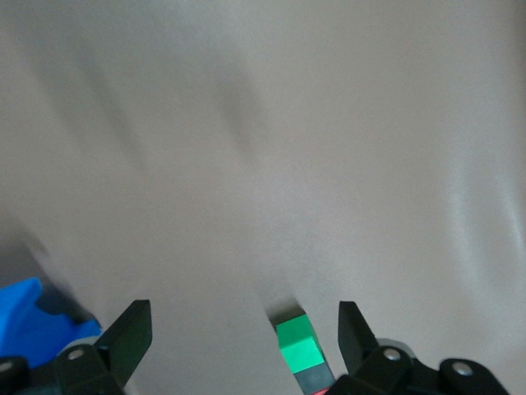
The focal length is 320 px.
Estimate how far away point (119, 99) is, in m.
0.261
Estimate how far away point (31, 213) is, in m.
0.279
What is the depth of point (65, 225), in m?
0.284
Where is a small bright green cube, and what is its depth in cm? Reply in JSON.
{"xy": [300, 349], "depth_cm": 29.9}
